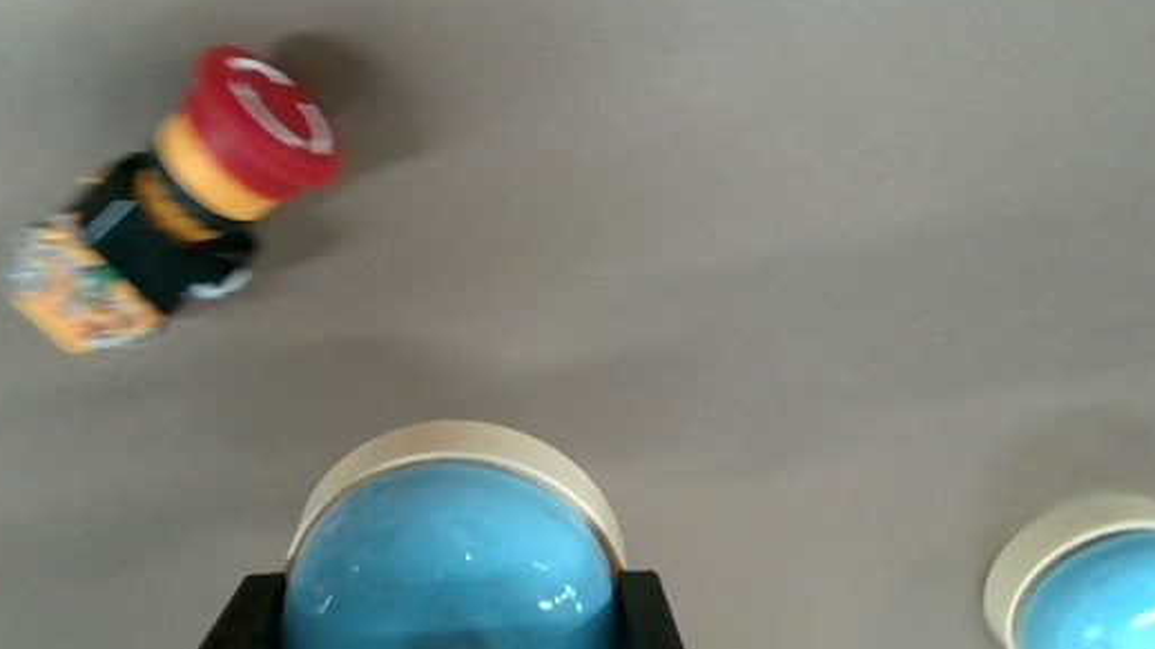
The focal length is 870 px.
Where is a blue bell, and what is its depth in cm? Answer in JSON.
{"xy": [453, 630], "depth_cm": 13.1}
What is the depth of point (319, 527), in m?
0.148
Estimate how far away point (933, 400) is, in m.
0.238
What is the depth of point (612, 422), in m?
0.240
